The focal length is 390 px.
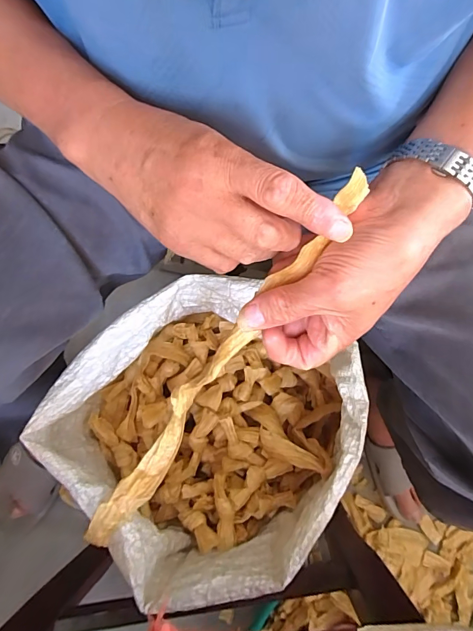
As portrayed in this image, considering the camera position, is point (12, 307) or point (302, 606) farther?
point (302, 606)

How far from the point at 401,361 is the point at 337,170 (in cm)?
18.9

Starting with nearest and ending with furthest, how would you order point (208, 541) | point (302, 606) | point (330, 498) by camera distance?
1. point (330, 498)
2. point (208, 541)
3. point (302, 606)

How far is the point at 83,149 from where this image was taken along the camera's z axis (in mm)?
241

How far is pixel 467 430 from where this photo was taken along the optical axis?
297mm

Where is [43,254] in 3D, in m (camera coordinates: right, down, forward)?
(-0.163, -0.054, 0.335)

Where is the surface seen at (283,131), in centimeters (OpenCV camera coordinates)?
(3.2, -12.5, 25.1)

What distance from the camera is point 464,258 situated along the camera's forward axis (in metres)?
0.30

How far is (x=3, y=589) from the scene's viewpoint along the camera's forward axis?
643 millimetres

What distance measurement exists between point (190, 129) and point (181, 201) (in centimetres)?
4.1

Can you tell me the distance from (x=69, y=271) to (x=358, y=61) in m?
0.28

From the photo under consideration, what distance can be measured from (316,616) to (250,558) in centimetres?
30.0

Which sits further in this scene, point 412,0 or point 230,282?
point 230,282

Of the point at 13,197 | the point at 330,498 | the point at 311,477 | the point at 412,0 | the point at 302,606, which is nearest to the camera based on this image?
the point at 412,0

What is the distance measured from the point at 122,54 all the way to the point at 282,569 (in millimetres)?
433

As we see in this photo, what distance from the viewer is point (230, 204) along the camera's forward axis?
209 millimetres

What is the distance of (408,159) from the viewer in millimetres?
232

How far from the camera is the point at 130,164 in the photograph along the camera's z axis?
0.750ft

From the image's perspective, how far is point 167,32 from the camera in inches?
8.18

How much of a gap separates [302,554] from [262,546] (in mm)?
69

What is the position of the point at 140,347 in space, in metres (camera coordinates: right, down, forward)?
(-0.104, 0.033, 0.433)

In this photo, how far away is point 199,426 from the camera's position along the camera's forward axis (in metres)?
0.47
